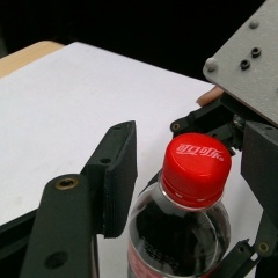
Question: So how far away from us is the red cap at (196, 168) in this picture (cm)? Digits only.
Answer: 11

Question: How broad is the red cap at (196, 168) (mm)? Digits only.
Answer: 29

